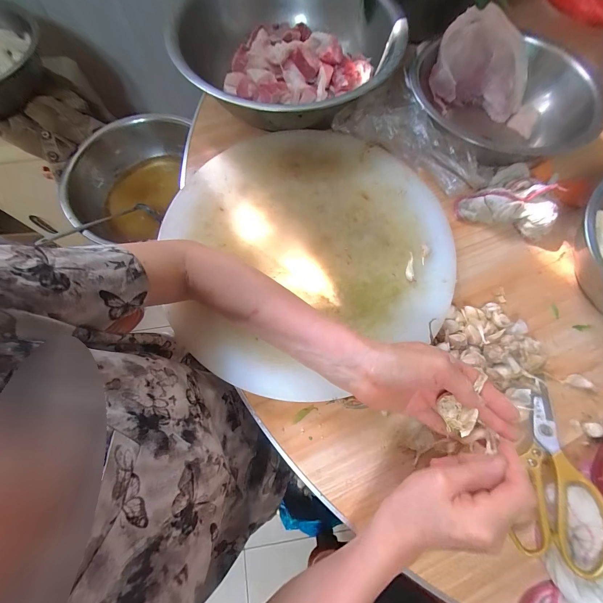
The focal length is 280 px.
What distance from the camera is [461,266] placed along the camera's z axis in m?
0.423

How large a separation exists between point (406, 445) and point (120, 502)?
0.299m

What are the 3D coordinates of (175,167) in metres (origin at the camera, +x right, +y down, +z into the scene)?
(-0.345, -0.368, 0.764)

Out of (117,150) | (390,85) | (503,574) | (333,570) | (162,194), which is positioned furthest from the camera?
(162,194)

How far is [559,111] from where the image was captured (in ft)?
1.429

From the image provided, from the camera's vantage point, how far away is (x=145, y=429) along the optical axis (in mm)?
230

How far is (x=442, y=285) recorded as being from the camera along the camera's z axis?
14.85 inches

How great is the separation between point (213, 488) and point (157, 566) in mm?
70

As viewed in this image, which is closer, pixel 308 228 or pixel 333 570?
pixel 333 570

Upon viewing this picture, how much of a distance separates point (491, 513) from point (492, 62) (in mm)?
638

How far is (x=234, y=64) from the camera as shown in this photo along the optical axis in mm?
507

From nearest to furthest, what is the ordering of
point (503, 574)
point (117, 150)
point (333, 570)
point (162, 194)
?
point (333, 570) < point (503, 574) < point (117, 150) < point (162, 194)

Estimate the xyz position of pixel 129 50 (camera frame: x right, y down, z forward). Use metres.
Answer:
(-0.485, -0.709, 0.787)

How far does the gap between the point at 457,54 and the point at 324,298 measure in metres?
0.471

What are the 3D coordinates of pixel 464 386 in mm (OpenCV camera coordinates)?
(146, 76, 250)

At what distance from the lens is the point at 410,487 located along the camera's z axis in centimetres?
25.5

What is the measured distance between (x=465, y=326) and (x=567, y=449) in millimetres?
192

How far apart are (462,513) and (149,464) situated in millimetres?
259

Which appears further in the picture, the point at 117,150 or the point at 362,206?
the point at 117,150

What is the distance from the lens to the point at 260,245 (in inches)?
15.71

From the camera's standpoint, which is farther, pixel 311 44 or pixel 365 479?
pixel 311 44

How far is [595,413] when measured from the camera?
14.15 inches

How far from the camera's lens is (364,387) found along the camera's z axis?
26.2 centimetres
